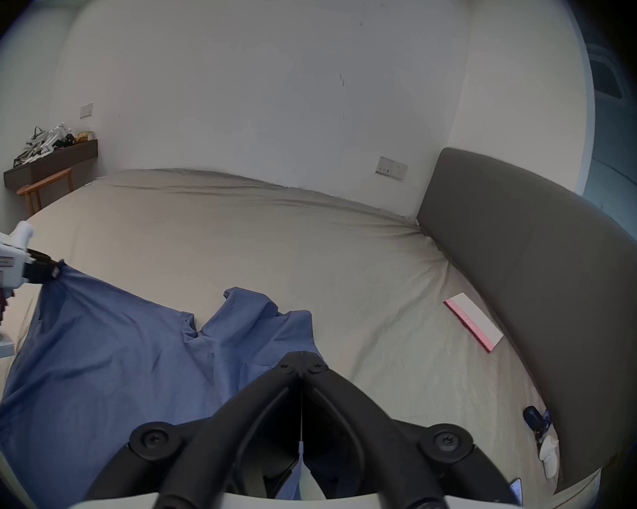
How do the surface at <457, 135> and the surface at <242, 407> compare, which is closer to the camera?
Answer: the surface at <242, 407>
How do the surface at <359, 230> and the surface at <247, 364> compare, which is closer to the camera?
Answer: the surface at <247, 364>
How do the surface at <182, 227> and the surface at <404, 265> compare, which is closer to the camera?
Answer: the surface at <182, 227>
